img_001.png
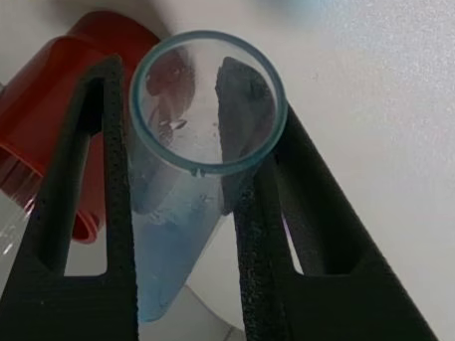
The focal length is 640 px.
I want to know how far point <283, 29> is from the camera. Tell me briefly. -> In camera coordinates, point <283, 29> has a depth of 25.2 cm.
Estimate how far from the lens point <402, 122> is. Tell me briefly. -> The distance from the camera to point <402, 122> is 26.0 cm.
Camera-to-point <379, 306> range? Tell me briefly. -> The depth of point <379, 306> is 8.1 cm.
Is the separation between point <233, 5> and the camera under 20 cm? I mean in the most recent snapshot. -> No.
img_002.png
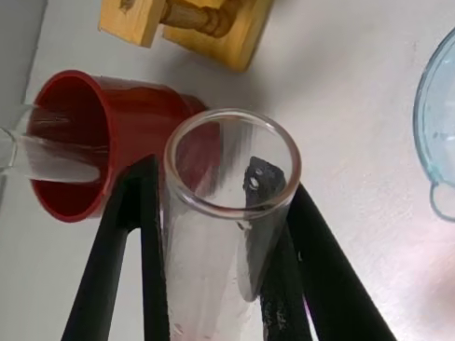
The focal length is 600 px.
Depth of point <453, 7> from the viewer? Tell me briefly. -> From the lens, point <453, 7> is about 28.1 cm away.
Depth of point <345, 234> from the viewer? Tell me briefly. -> Looking through the camera, point <345, 234> is about 31.4 cm away.
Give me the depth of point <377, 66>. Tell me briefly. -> Point <377, 66> has a depth from the camera of 30.3 cm.
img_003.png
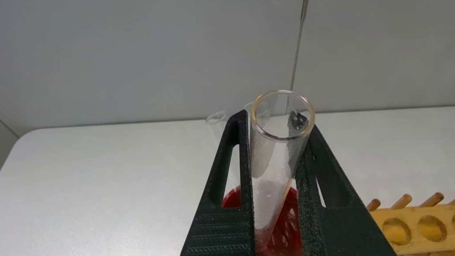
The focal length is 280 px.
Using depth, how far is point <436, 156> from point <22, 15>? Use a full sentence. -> The real-world distance between point <436, 156> and point <22, 15> is approximately 50.5 cm.
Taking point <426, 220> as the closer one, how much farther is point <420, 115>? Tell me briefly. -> Relative to point <426, 220>, point <420, 115> is further back by 17.2 cm.
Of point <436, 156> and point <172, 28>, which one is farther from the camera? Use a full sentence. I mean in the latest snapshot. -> Of point <172, 28> and point <436, 156>, the one farther from the camera is point <436, 156>.
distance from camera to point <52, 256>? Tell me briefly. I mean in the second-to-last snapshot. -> The distance between the lens and point <52, 256> is 48.4 cm.
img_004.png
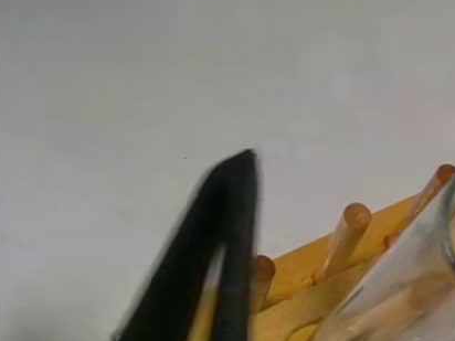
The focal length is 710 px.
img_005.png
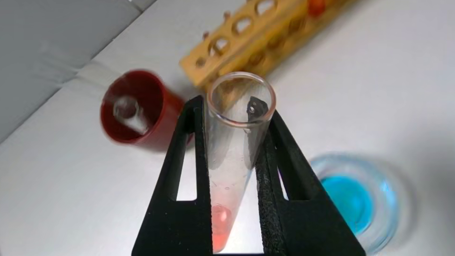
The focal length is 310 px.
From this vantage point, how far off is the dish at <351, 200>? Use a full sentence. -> The distance between the lens and the dish at <351, 200> is 30.5 cm.
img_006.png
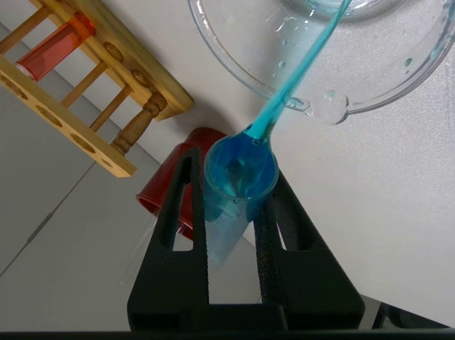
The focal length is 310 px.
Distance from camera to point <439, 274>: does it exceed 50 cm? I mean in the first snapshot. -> No.
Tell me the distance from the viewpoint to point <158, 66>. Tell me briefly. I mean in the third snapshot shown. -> Measured from the camera, point <158, 66> is 34.3 cm away.
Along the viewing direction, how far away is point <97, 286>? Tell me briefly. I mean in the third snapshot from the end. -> Looking through the camera, point <97, 286> is about 26.0 cm away.
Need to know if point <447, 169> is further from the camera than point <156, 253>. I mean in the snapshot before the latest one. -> Yes.
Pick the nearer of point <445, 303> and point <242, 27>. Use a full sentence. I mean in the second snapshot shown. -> Weighing point <445, 303> against point <242, 27> for camera distance, the nearer is point <445, 303>.
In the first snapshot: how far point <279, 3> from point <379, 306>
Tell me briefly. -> From point <279, 3> to point <379, 306> it is 17.7 cm.
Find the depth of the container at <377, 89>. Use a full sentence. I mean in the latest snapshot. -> The container at <377, 89> lies at roughly 11.7 cm from the camera.
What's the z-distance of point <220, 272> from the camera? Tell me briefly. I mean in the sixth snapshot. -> The depth of point <220, 272> is 55.5 cm.
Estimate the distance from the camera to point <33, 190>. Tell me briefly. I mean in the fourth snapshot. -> Point <33, 190> lies at roughly 27.5 cm from the camera.
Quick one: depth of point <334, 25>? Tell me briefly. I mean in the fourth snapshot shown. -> The camera depth at point <334, 25> is 30.7 cm.
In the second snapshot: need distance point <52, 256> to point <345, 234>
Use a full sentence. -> The vector from point <52, 256> to point <345, 234> has a length of 26.8 cm.
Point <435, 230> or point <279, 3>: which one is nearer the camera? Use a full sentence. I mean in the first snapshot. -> Of point <435, 230> and point <279, 3>, the lower depth value goes to point <279, 3>.
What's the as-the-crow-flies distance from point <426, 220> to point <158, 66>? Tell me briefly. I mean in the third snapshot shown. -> The straight-line distance between point <426, 220> and point <158, 66> is 31.5 cm.
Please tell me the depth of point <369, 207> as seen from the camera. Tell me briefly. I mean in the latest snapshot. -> Along the camera's viewing axis, point <369, 207> is 25.8 cm out.
